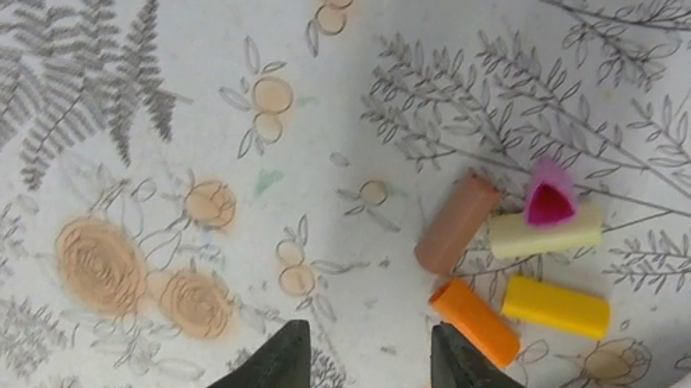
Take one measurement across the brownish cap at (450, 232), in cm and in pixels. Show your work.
True size: about 3.1 cm
Edge pixels: (426, 268), (486, 180)
Apparent size = sqrt((486 - 426)^2 + (268 - 180)^2) = 107 px
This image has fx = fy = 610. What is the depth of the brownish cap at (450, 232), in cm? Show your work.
Distance = focal length * true size / apparent size = 610 * 3.1 / 107 = 17.7 cm
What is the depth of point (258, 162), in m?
0.194
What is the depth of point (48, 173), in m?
0.218
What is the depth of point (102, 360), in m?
0.244
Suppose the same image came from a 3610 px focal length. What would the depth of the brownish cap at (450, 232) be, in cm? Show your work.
Distance = focal length * true size / apparent size = 3610 * 3.1 / 107 = 104.6 cm
